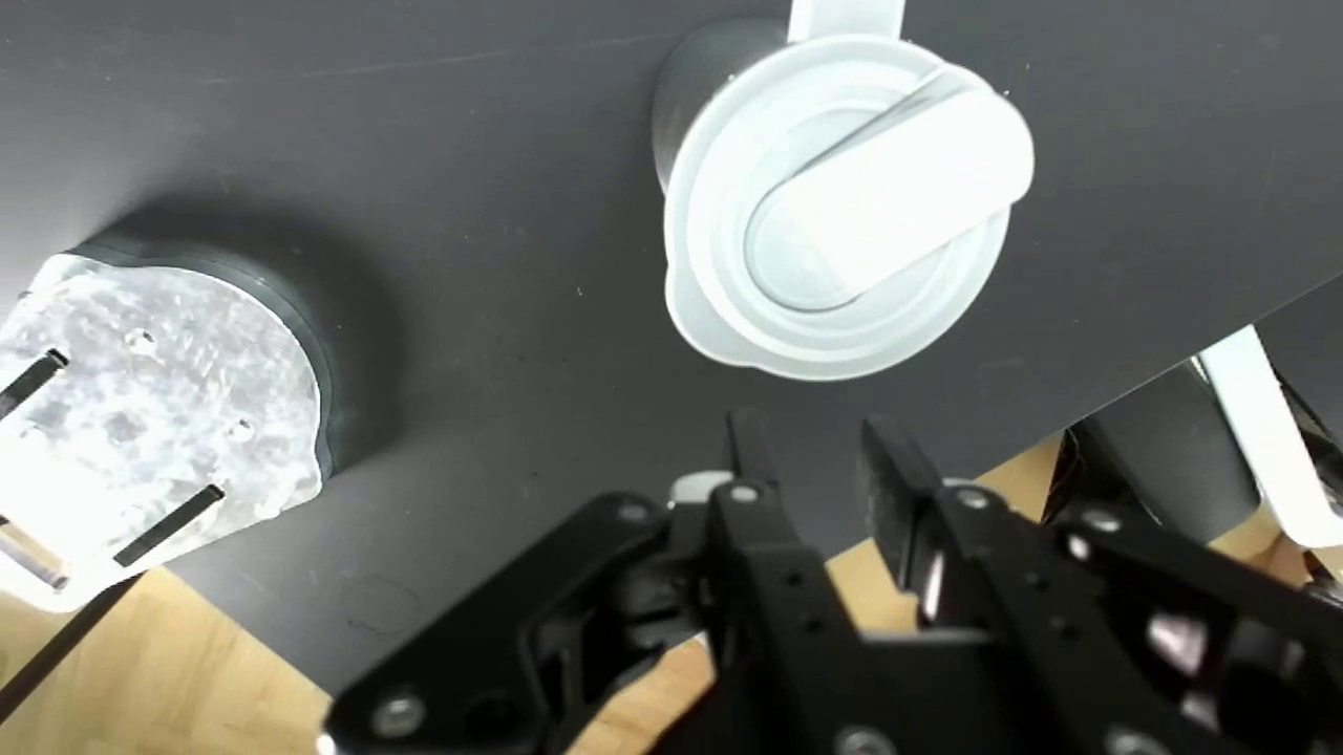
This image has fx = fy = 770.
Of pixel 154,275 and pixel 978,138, pixel 154,275 is lower.
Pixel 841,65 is 24 centimeters above the table.
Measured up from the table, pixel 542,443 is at 0 centimeters.
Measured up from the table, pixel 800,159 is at 24 centimeters.
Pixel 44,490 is 2 centimeters above the table.
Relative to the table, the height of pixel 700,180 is 24 centimeters.
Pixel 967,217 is 24 centimeters above the table.
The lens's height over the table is 43 centimeters.
